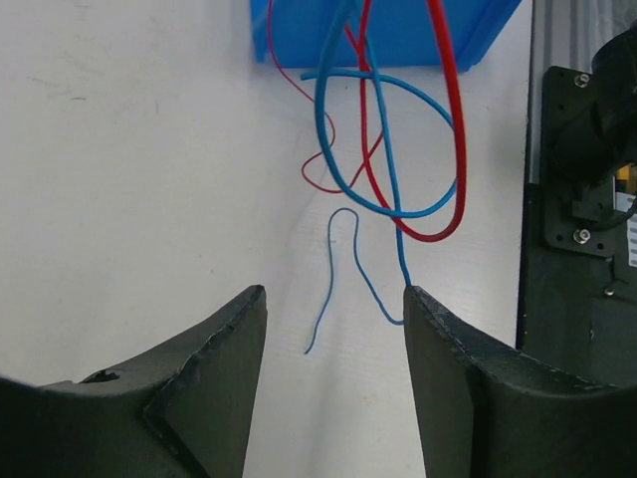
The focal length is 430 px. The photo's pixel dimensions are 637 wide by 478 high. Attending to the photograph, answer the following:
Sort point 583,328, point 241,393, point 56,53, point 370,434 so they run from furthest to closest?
point 56,53 → point 583,328 → point 370,434 → point 241,393

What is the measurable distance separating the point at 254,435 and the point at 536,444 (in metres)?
0.308

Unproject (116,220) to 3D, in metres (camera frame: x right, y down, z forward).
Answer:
(-0.166, -0.015, 0.366)

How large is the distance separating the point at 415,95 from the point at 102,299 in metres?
0.336

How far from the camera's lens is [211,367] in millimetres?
84

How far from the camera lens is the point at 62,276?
349mm

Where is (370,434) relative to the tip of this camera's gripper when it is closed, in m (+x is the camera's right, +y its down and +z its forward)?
(0.034, 0.131, 0.180)

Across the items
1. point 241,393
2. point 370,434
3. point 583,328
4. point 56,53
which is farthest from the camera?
point 56,53

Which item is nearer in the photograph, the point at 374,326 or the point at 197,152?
the point at 374,326

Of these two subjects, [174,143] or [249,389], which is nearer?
[249,389]

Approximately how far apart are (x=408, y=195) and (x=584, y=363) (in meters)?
0.212

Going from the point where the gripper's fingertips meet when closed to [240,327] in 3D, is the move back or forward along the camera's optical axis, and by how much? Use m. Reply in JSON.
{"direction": "back", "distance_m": 0.043}

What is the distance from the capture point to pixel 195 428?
7.6cm

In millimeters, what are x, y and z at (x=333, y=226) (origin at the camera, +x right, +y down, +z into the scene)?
(14, -11, 377)

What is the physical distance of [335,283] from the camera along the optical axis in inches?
14.25

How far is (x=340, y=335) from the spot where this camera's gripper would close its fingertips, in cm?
20.9

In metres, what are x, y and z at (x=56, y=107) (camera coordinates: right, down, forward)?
(-0.232, -0.117, 0.393)

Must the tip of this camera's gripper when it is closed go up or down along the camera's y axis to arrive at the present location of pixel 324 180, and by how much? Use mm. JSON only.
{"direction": "up", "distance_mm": 72}

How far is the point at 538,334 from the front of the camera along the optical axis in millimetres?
364

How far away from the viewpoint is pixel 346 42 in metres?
0.389

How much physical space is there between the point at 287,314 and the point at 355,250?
0.261 ft

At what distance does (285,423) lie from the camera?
0.327m

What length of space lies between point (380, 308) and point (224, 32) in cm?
30.5

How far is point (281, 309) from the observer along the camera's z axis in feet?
1.157

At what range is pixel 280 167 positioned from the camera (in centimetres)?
39.0

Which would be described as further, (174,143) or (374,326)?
(174,143)

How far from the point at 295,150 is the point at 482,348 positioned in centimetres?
32.9
